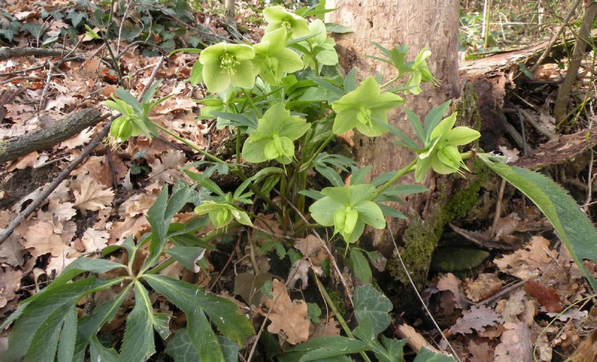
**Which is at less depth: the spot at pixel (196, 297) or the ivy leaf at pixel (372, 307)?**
The nearer one is the spot at pixel (196, 297).

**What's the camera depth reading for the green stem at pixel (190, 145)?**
The green stem at pixel (190, 145) sits about 0.338 meters away.

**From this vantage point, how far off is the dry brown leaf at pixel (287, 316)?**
I'd say 0.348 meters.

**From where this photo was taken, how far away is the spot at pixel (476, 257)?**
It's about 0.470 meters away.

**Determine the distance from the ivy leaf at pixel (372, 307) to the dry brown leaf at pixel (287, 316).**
About 0.068 meters.

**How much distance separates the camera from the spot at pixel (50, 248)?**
The camera is 0.390 meters from the spot at pixel (50, 248).

